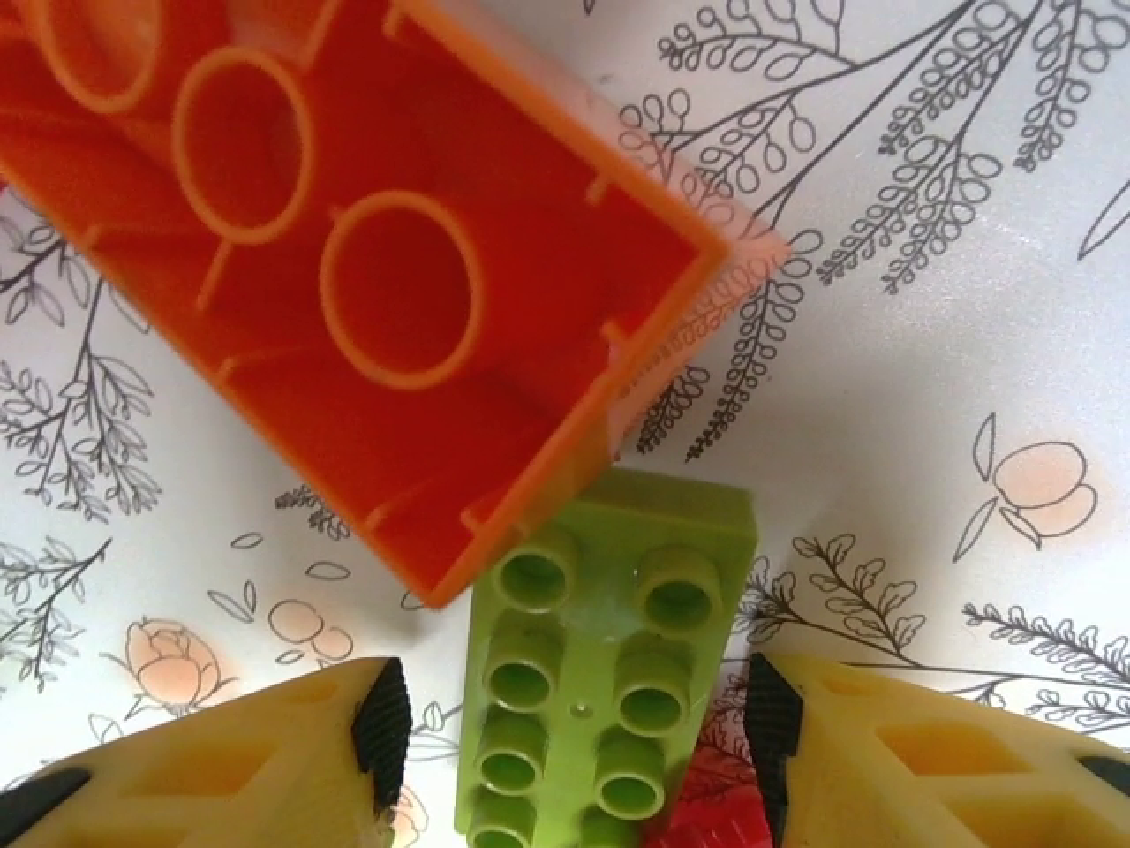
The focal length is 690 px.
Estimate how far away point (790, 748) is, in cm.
7.9
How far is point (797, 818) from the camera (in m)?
0.077
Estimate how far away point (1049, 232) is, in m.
0.067
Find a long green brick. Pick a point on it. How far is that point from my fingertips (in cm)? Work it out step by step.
Where the fingertips would meet: at (578, 686), depth ≈ 9.3 cm
Long green brick: at (602, 619), depth ≈ 8.2 cm
Ahead = object depth - fingertip depth = 8.2 - 9.3 = -1.1 cm
Right of the fingertips ≈ 0.3 cm
Down from the fingertips ≈ -1.2 cm
Total distance = sqrt(ahead^2 + right^2 + down^2) = sqrt((-1.1)^2 + 0.3^2 + (-1.2)^2) = 1.7 cm
